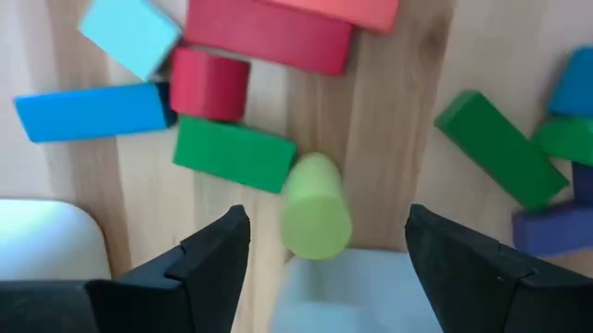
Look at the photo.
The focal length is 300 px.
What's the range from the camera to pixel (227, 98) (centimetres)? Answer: 14.6 cm, roughly.
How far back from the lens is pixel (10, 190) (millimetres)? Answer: Somewhere near 181 mm.
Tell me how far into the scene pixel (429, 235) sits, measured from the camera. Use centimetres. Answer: It's about 8.7 cm away.
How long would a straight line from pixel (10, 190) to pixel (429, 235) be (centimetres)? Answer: Approximately 23.3 cm.
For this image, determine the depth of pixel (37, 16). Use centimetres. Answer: 14.9 cm from the camera.
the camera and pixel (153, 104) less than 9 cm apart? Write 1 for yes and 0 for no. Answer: 0
